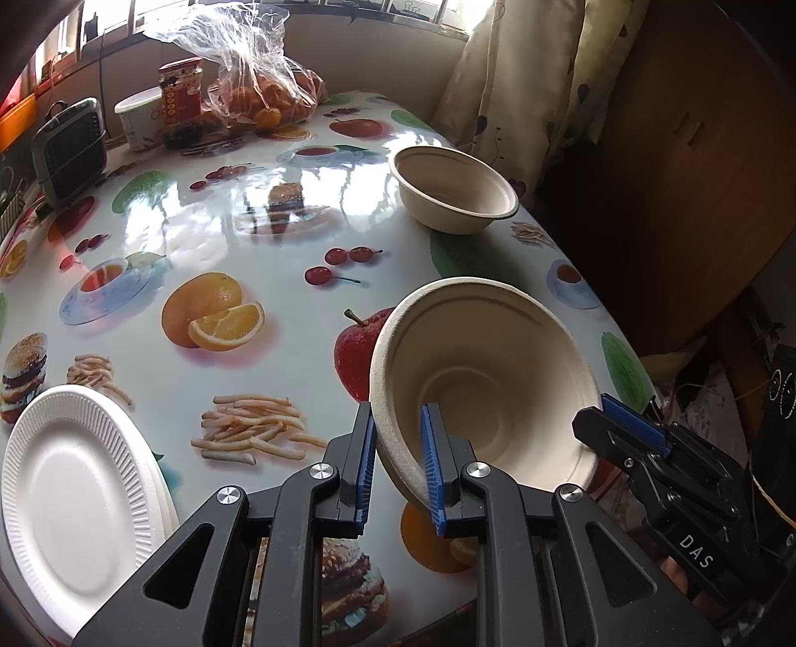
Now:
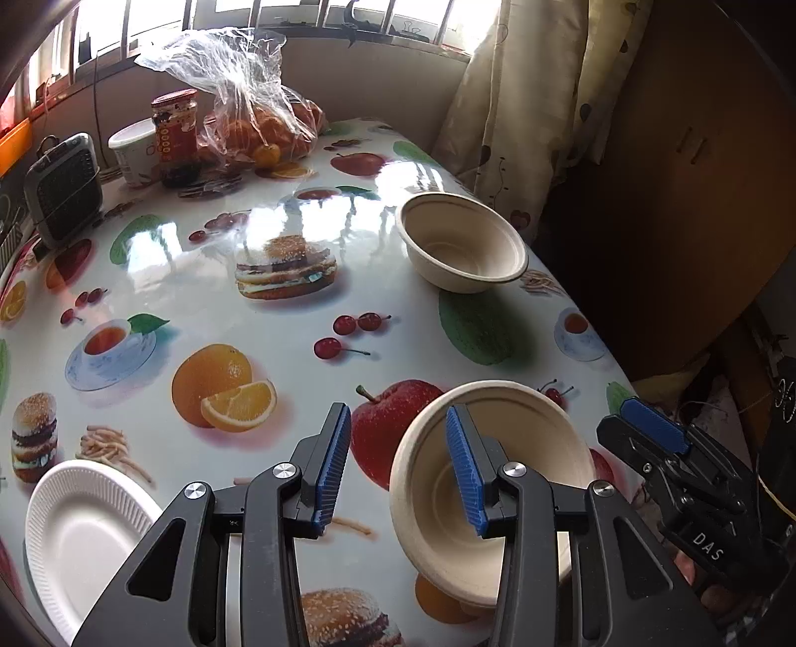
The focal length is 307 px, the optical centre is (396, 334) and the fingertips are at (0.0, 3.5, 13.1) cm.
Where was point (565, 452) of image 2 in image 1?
[566, 371]
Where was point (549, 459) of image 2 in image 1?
[549, 378]
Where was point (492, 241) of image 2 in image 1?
[483, 190]
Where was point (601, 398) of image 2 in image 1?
[596, 345]
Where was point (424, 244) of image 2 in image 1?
[416, 185]
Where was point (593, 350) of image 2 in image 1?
[587, 300]
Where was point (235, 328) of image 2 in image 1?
[228, 258]
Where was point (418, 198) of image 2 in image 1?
[411, 149]
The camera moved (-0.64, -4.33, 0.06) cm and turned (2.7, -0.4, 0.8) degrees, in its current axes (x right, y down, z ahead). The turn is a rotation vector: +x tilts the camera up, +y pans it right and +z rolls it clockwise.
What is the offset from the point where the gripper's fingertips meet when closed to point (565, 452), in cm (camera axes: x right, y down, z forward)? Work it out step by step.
In image 1: (566, 371)
Lens distortion: too large to triangulate
Depth by eye ~ 16.7 cm
Right of the camera ~ 11.0 cm
Down from the camera ~ 7.7 cm
From the fingertips = (right, down, depth) - fingertips = (11.0, 7.7, 16.7) - (0.0, 3.5, 13.1) = (11.0, 4.2, 3.6) cm
Between the fingers? no
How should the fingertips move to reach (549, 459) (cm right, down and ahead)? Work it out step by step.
In image 1: (549, 378)
Lens distortion: too large to triangulate
Depth by eye ~ 17.2 cm
Right of the camera ~ 10.1 cm
Down from the camera ~ 8.3 cm
From the fingertips = (right, down, depth) - fingertips = (10.1, 8.3, 17.2) - (0.0, 3.5, 13.1) = (10.1, 4.8, 4.1) cm
Between the fingers? no
